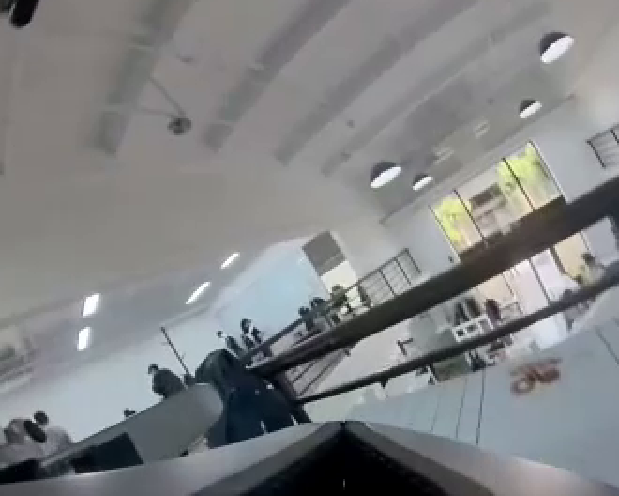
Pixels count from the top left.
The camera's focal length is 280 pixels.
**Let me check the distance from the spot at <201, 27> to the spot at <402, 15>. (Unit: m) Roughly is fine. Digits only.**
2.4

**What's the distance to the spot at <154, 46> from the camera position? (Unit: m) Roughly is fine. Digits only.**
2.1

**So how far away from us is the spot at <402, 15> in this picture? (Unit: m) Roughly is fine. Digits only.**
3.0

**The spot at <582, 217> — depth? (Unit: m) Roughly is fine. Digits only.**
0.5

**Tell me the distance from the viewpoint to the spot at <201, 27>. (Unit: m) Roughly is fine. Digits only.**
2.2

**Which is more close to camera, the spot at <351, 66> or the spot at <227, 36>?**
spot at <227, 36>

